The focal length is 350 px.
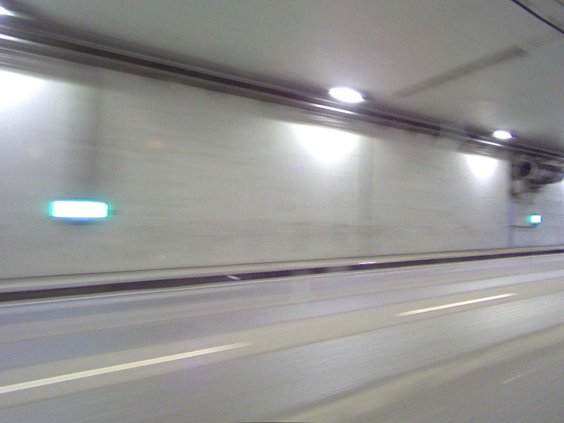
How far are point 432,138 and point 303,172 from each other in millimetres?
6331

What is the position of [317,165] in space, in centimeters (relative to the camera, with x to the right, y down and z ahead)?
(110, -135, 1065)

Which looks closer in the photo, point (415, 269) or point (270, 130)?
point (415, 269)

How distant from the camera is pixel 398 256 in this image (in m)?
10.6

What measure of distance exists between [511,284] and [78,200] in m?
9.38

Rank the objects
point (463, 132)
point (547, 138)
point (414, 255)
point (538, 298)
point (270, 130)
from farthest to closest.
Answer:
point (547, 138) → point (463, 132) → point (414, 255) → point (270, 130) → point (538, 298)

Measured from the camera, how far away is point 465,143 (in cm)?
1474

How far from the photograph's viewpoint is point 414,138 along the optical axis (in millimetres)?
12987

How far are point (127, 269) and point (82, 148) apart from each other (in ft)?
8.66

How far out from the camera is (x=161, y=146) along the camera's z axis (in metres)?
8.16

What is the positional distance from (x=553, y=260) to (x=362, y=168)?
7.00 m

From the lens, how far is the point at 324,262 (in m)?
9.14

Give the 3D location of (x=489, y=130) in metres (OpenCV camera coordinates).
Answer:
(9.02, -3.39, 15.29)

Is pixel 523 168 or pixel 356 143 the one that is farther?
pixel 523 168

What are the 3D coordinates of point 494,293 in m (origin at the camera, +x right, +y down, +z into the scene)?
(4.02, 1.49, 6.63)

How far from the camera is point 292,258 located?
9.51 metres

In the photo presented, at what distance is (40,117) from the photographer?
22.8ft

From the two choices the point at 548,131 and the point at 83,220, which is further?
the point at 548,131

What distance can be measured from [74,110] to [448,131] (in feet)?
41.1

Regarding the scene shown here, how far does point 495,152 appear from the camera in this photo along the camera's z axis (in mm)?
15992

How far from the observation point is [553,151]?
18692 mm

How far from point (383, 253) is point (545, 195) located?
13224mm

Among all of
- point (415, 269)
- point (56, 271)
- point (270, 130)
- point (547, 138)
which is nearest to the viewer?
point (56, 271)
